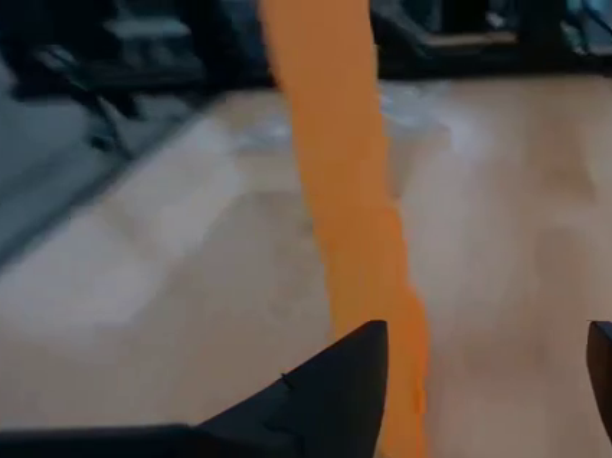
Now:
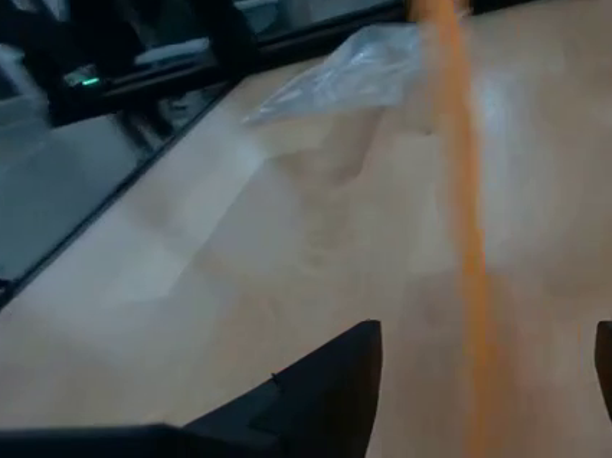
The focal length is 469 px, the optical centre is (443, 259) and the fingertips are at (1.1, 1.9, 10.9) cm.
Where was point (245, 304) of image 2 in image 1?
[215, 338]
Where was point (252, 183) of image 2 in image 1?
[231, 212]
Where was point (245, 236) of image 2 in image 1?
[218, 271]
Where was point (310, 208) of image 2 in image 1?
[281, 255]
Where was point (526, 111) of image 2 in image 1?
[478, 193]
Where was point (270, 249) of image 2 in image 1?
[240, 289]
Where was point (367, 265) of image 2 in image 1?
[326, 323]
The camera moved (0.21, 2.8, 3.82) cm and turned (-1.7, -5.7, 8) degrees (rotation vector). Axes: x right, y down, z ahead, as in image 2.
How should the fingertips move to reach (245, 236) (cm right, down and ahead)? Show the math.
In image 1: (218, 271)
Lens distortion: small
Corrected for the turn = (218, 271) rotated by (1.7, 5.7, -8) degrees = (276, 284)
Disparity in y = 284 - 236 = 48 px
Pixels from centre = 284 - 259 = 25 px
Depth = (focal length · move down - pixels from centre · move ahead) / disparity = (469 · 2.8 - 25 · 3.82) / 48 = (1313.2 - 95.5) / 48 = 1217.7 / 48 = 25.4 cm
Right of the camera = (x - centre x) · depth / focal length = (245 - 443) · 25.4 / 469 = -10.7 cm
Down from the camera = (y - centre y) · depth / focal length = (236 - 259) · 25.4 / 469 = -1.2 cm
Offset = (right, down, depth) - fingertips = (-10.7, -1.2, 25.4) - (1.1, 1.9, 10.9) = (-11.8, -3.1, 14.5) cm
Between the fingers? no
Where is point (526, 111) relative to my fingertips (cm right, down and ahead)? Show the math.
In image 1: (478, 193)
Lens distortion: small
Corrected for the turn = (478, 193) rotated by (1.7, 5.7, -8) degrees = (515, 170)
Disparity in y = 170 - 111 = 59 px
Pixels from centre = 170 - 259 = -89 px
Depth = (focal length · move down - pixels from centre · move ahead) / disparity = (469 · 2.8 - (-89) · 3.82) / 59 = (1313.2 - (-339.98)) / 59 = 1653.18 / 59 = 28.0 cm
Right of the camera = (x - centre x) · depth / focal length = (526 - 443) · 28.0 / 469 = 5.0 cm
Down from the camera = (y - centre y) · depth / focal length = (111 - 259) · 28.0 / 469 = -8.8 cm
Offset = (right, down, depth) - fingertips = (5.0, -8.8, 28.0) - (1.1, 1.9, 10.9) = (3.9, -10.7, 17.1) cm
Between the fingers? no
